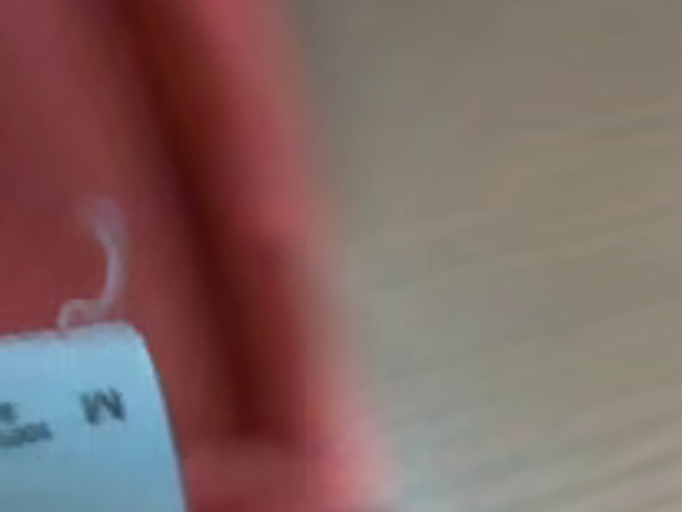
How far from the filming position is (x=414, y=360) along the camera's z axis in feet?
0.567

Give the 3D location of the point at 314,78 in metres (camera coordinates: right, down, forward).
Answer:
(-0.003, -0.024, 0.157)

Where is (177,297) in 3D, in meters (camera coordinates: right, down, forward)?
(-0.022, 0.006, 0.159)

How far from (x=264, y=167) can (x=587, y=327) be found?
6.4 centimetres

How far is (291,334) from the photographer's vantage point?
163mm

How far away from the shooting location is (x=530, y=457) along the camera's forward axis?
186 millimetres

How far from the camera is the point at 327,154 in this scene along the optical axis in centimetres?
16.0

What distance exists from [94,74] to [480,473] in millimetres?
88

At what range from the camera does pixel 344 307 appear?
16.6cm

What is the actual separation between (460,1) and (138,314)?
2.54 inches

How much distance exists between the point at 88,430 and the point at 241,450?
36mm

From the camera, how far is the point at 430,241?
0.169 meters

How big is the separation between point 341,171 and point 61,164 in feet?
0.124

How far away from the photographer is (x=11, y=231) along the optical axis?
0.148 meters

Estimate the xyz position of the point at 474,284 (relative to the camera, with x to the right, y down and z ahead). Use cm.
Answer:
(2.2, 0.5, 17.4)

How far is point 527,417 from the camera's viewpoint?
0.184 m

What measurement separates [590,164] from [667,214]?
1.9cm

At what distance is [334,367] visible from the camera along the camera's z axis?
16.8cm
